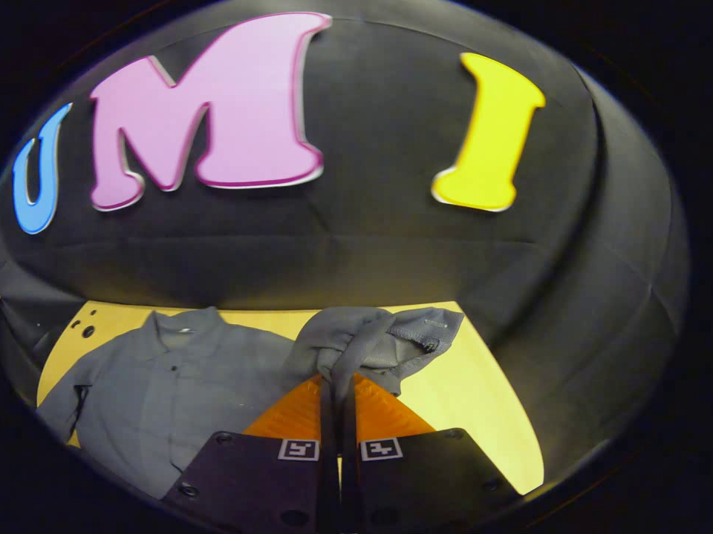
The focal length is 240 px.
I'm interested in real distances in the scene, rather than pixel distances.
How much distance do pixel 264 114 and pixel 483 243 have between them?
384 mm

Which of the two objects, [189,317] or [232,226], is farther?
[189,317]

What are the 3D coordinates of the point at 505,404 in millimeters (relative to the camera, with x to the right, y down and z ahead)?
(257, 251, 272)

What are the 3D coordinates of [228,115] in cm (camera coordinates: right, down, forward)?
(-12.2, -17.7, 16.7)

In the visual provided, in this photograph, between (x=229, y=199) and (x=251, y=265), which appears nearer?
(x=229, y=199)

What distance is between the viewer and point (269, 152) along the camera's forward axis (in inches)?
8.34

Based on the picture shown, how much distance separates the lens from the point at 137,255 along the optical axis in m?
0.28

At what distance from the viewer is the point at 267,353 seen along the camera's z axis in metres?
0.34

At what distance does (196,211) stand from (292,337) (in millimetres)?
298

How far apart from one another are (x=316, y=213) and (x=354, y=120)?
5.41 inches

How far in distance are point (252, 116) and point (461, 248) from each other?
365 millimetres

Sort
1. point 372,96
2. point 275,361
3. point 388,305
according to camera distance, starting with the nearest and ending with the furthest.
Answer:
point 372,96, point 275,361, point 388,305

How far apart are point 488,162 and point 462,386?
1.243 feet

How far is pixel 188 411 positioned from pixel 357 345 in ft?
1.06

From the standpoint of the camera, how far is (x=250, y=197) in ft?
0.83

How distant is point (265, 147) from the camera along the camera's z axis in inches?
8.14

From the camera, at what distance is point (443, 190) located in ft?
0.92

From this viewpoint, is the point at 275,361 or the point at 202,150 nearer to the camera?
the point at 202,150

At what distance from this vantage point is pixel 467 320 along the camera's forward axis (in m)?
0.47

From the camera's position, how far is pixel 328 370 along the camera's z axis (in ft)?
0.43

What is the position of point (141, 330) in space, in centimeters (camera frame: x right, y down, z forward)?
(-45.2, 15.2, 33.3)

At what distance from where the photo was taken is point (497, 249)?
385 mm

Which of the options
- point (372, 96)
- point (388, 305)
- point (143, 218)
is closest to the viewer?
point (372, 96)
